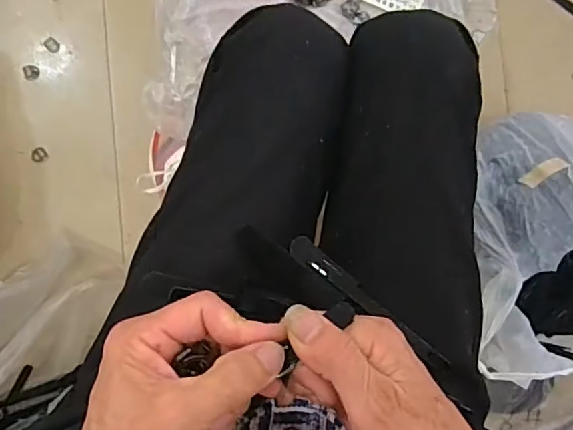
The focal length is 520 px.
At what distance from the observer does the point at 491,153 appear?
0.63 m

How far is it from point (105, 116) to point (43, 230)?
189 millimetres

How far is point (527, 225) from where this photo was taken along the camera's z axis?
1.939ft

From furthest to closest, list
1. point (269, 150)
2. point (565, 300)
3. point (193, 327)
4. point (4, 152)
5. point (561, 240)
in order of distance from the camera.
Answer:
point (4, 152)
point (565, 300)
point (561, 240)
point (269, 150)
point (193, 327)

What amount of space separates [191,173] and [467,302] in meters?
0.23

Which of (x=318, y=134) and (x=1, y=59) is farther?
(x=1, y=59)

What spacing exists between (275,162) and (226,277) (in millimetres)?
88

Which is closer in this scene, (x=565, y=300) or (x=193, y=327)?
(x=193, y=327)

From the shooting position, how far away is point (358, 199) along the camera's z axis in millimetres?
381

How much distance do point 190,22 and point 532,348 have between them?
529mm

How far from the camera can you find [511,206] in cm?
60.4

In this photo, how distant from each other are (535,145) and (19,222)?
2.344 ft

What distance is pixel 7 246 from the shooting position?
787mm

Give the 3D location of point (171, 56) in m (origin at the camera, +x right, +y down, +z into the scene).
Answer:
(-0.126, -0.176, 0.611)

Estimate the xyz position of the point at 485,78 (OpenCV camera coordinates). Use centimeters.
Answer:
(31.9, -21.4, 82.1)

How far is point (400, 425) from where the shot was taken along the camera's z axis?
0.22 m

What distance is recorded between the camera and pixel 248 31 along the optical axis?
1.264 ft

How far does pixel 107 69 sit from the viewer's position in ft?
2.65

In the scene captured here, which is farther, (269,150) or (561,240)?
(561,240)

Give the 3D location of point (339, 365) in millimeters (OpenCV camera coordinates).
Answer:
(24, 66, 223)

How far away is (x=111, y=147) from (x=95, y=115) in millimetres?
54

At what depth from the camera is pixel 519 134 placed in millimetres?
632

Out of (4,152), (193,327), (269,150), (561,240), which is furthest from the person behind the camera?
(4,152)
